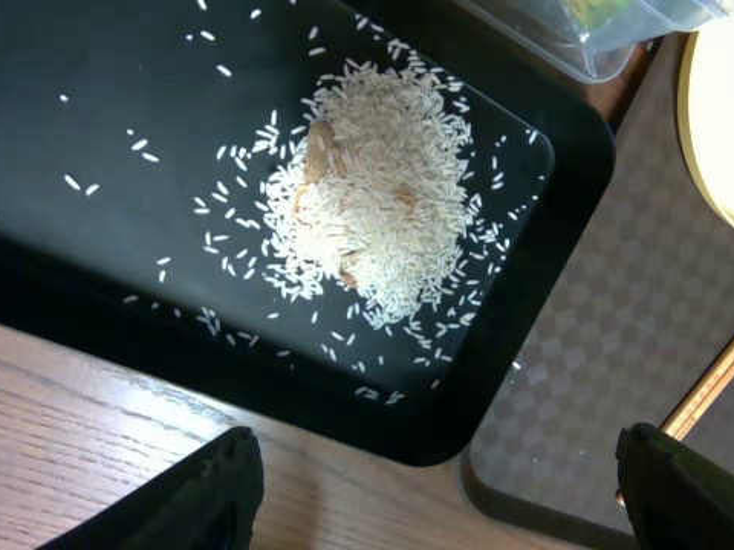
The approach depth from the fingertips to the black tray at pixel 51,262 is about 12.3 cm.
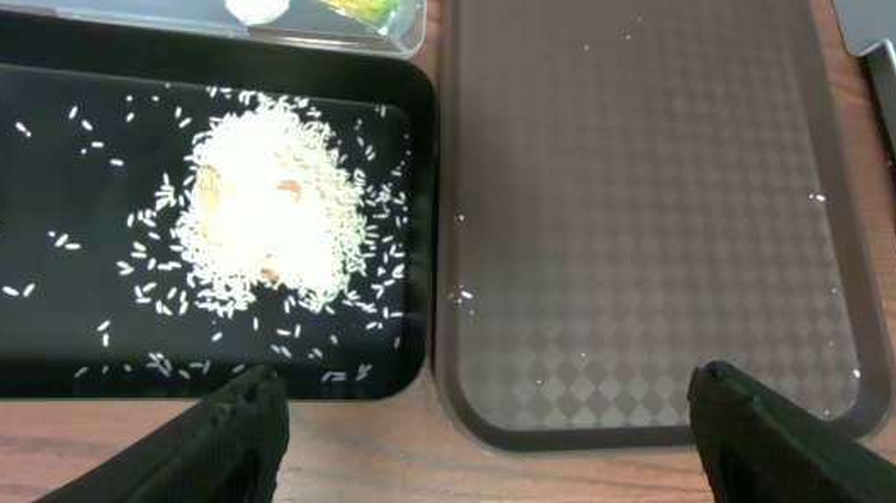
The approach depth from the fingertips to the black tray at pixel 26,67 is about 24.0 cm.
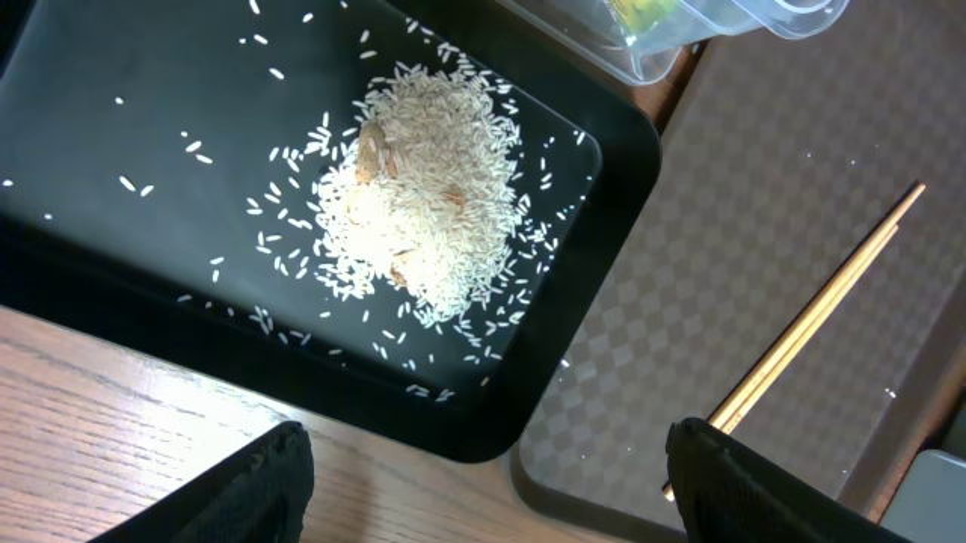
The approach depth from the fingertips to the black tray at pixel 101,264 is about 12.2 cm.
